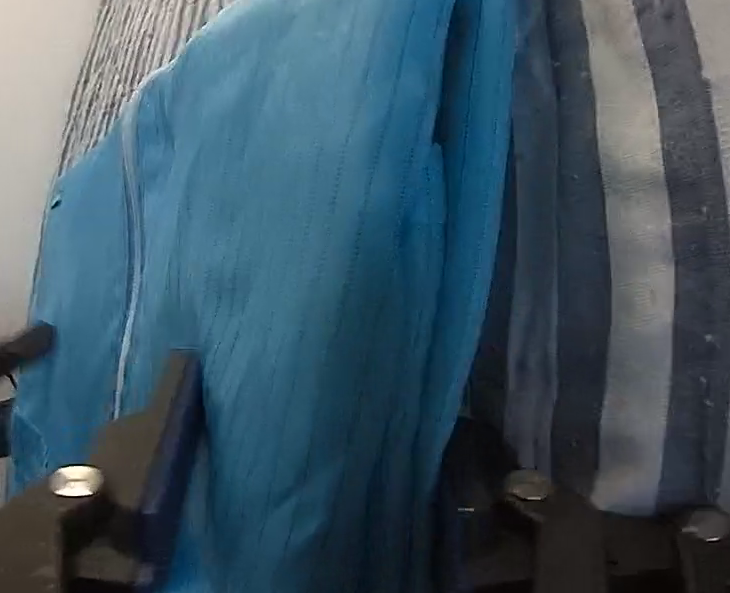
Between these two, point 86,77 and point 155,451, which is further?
point 86,77

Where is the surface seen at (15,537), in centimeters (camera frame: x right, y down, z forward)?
(-4.2, 3.3, 6.4)

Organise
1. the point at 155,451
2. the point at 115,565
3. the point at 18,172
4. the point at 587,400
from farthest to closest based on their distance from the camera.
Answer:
the point at 18,172
the point at 587,400
the point at 155,451
the point at 115,565

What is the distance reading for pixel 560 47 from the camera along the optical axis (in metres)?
0.137

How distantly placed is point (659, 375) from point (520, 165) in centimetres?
6.0

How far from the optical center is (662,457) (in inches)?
4.18

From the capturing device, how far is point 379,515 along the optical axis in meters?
0.104

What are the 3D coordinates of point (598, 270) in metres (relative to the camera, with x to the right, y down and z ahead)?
(0.050, -0.004, 0.124)

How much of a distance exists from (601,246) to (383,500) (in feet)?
0.225

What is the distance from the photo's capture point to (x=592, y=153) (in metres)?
0.129

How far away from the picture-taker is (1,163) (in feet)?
1.979

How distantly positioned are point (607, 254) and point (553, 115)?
37mm

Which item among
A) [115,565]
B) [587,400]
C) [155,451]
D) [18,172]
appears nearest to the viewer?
[115,565]

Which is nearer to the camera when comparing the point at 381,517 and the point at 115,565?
the point at 115,565

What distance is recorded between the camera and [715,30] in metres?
0.105

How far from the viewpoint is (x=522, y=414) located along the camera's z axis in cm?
13.2

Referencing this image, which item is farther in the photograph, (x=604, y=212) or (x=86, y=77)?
(x=86, y=77)

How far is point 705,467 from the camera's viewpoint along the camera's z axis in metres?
0.098

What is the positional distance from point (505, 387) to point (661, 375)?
0.037m

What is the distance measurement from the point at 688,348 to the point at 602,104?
2.28 inches

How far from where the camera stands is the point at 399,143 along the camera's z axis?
0.105m

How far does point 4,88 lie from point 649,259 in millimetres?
720

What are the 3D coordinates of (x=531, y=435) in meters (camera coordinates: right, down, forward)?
(0.037, 0.031, 0.129)
